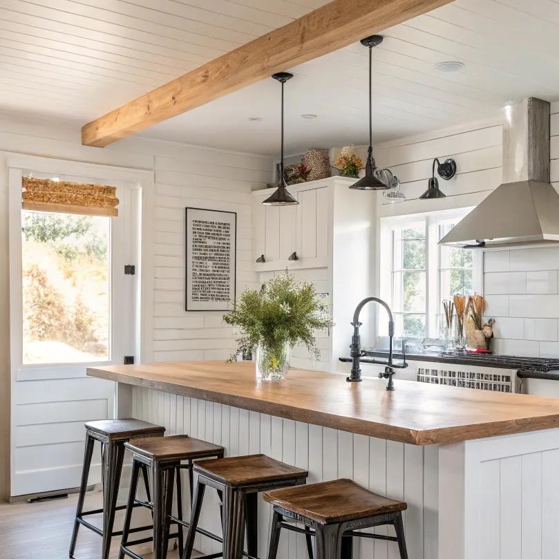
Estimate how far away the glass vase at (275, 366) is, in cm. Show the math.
Endpoints: (261, 345), (261, 381)
Real size ~ 16.9 cm
Size in pixels = 381 - 345 = 36 px
Focal length ~ 760 px
Distance from the camera = focal length * real size / size in pixels = 760 * 16.9 / 36 = 356.8 cm
